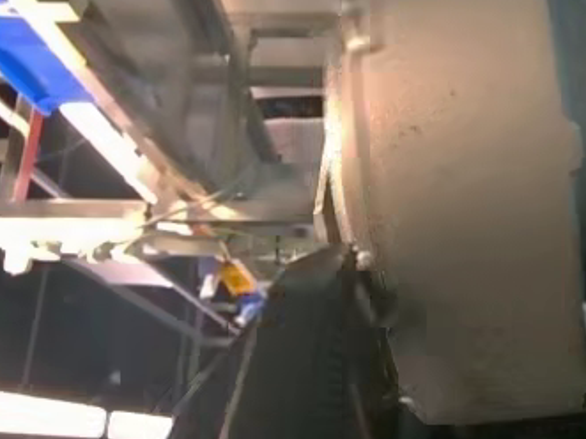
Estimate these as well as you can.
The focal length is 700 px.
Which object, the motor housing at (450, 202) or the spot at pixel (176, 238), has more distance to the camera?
Farther: the spot at pixel (176, 238)

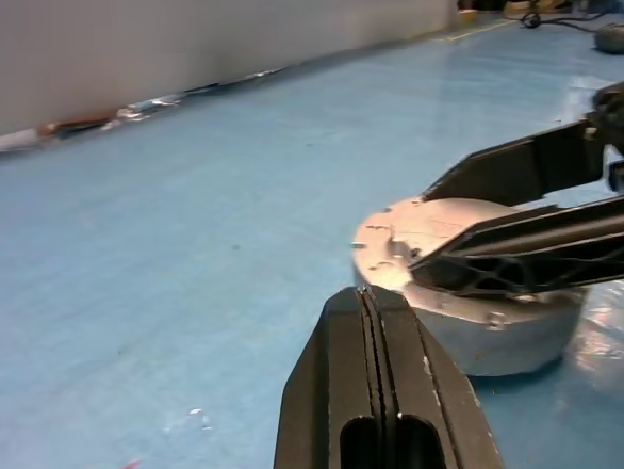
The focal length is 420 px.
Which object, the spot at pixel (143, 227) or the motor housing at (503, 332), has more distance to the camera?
Farther: the spot at pixel (143, 227)

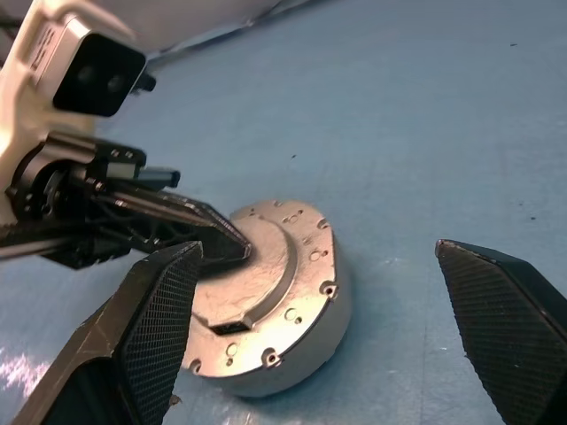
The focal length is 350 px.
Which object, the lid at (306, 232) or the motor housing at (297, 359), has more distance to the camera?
Farther: the lid

